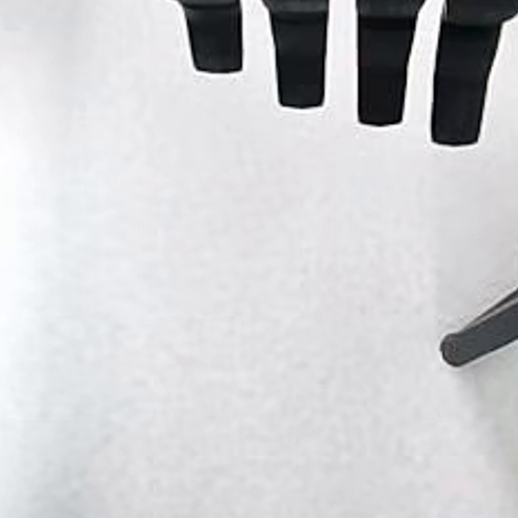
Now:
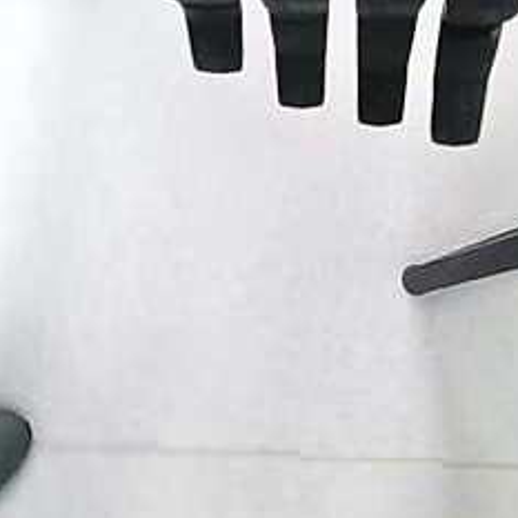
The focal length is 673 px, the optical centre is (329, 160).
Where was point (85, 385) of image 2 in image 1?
out of view
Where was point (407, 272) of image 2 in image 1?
[445, 343]
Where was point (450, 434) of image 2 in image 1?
out of view
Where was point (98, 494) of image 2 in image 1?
out of view
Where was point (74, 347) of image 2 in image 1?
[115, 516]
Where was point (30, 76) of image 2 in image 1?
[14, 234]
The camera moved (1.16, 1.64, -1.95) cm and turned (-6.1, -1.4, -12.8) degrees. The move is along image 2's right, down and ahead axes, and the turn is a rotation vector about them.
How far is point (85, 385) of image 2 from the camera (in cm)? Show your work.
Same point in image 1: out of view, so can't triangulate
Depth by eye ~ 52.7 cm
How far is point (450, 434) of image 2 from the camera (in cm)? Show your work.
Same point in image 1: out of view, so can't triangulate
Depth by eye ~ 63.5 cm
